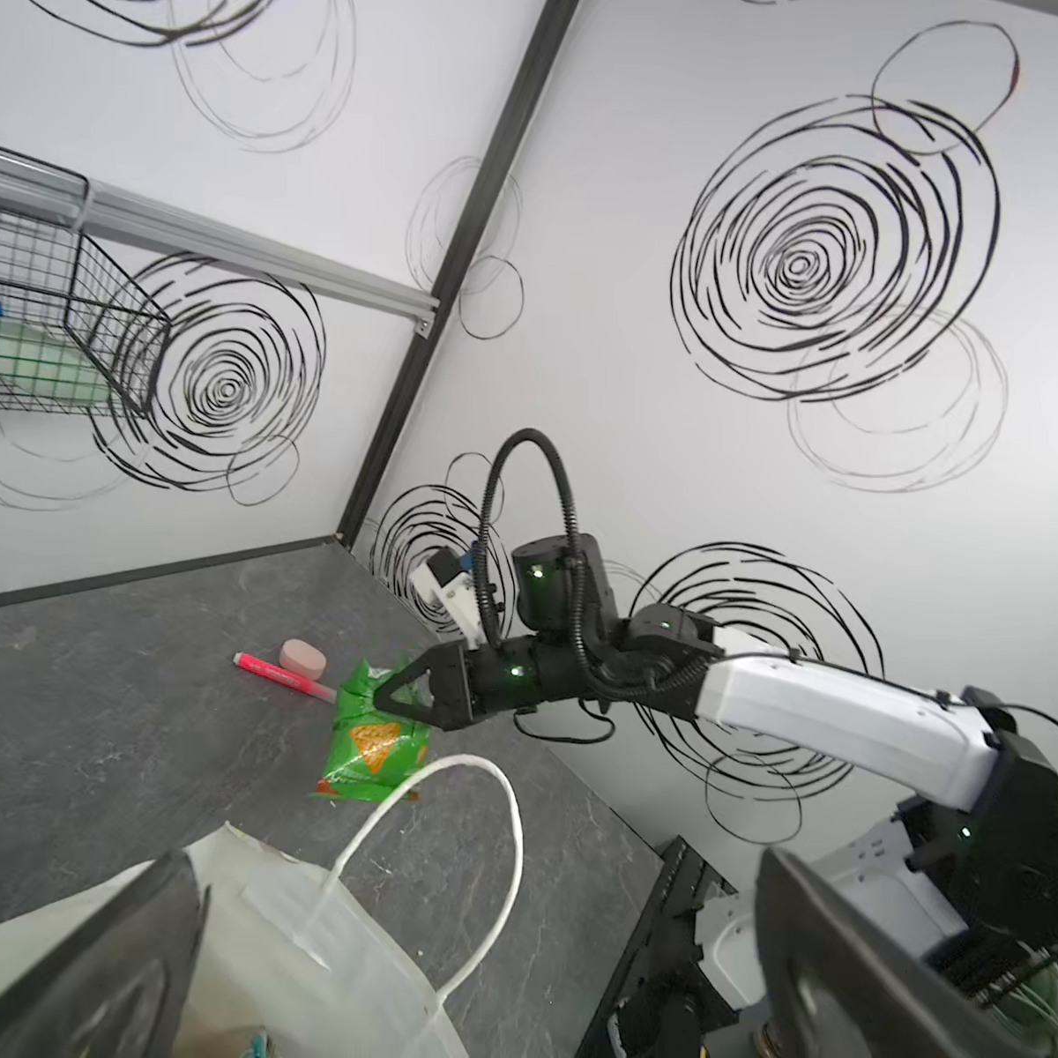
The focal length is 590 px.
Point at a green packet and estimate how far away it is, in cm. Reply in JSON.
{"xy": [376, 755], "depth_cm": 52.2}
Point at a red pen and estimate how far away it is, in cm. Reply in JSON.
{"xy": [247, 663], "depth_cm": 72.8}
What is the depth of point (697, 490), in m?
0.78
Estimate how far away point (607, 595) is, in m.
0.48
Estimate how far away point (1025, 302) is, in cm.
58.9
